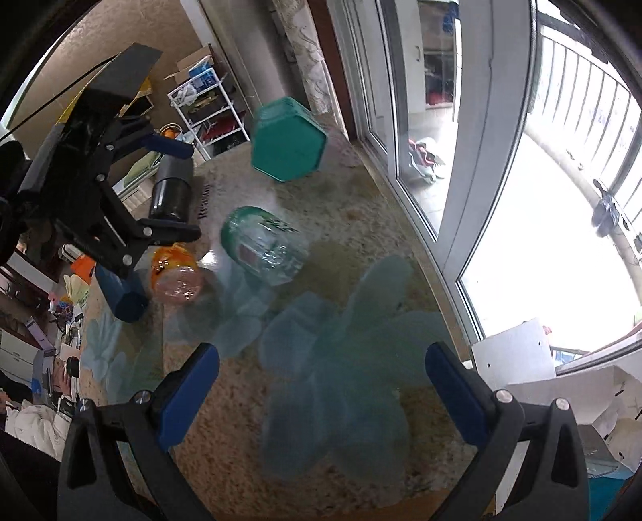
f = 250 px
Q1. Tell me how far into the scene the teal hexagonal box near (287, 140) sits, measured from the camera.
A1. 285 mm

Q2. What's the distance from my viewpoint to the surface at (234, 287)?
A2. 280 mm

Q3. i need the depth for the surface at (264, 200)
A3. 337 mm

